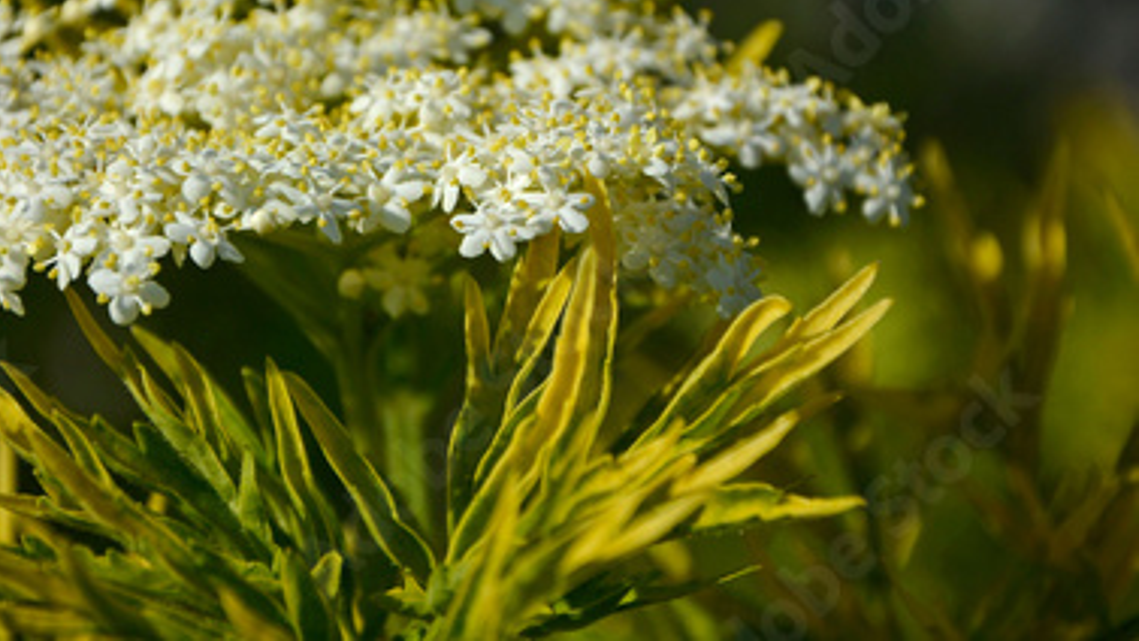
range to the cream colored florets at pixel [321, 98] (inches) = 12.0
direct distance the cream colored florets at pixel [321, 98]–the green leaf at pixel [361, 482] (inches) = 2.1
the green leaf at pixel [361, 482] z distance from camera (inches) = 10.8
